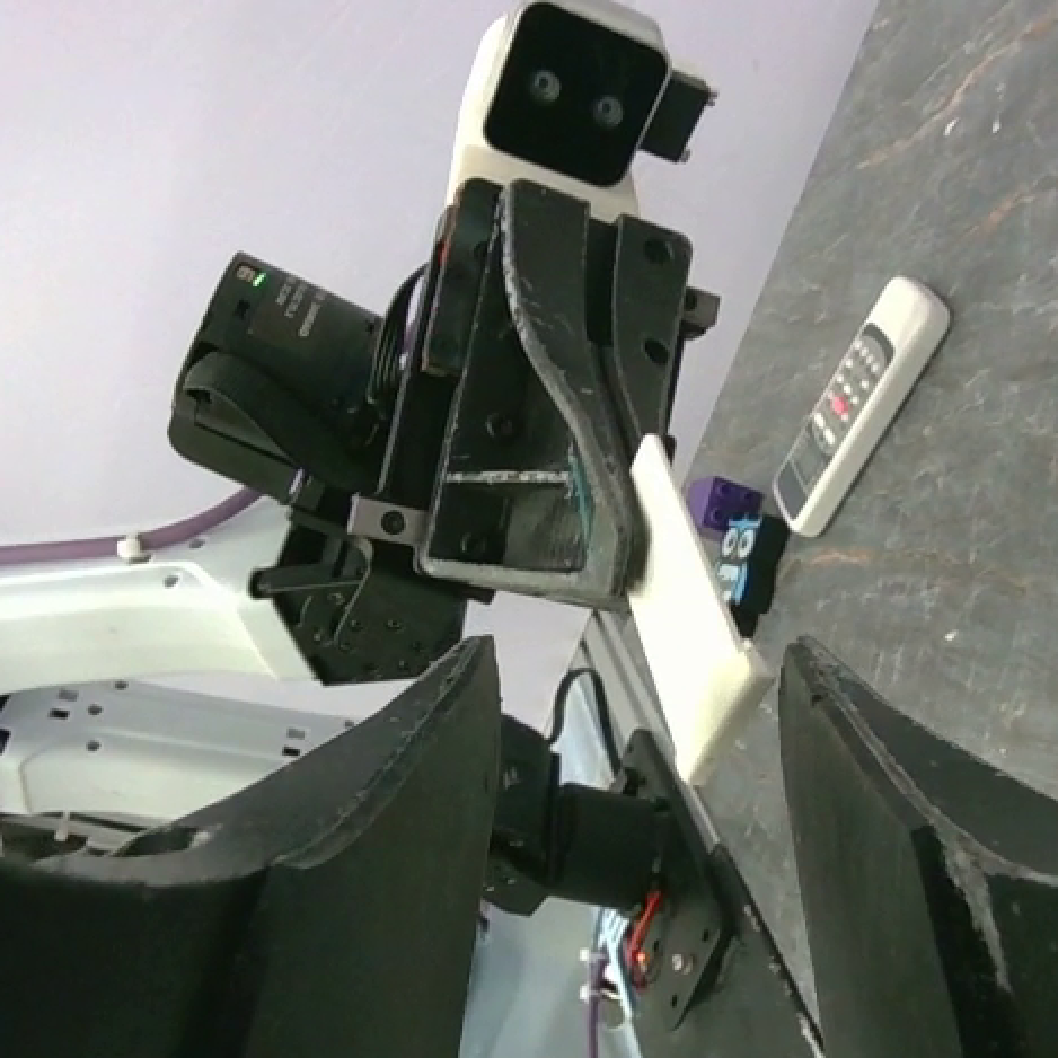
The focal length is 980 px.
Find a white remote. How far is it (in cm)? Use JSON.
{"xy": [903, 328], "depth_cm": 45.9}
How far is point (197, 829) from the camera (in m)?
0.079
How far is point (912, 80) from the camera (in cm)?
57.1
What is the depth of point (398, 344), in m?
0.309
